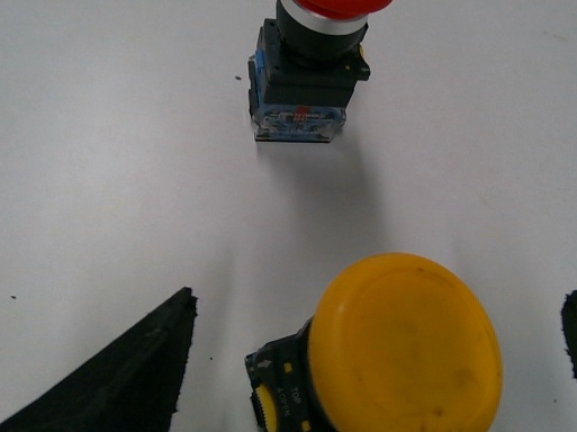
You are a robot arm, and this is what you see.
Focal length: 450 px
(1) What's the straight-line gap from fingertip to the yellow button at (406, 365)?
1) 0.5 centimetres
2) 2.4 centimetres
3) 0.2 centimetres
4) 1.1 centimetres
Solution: 2
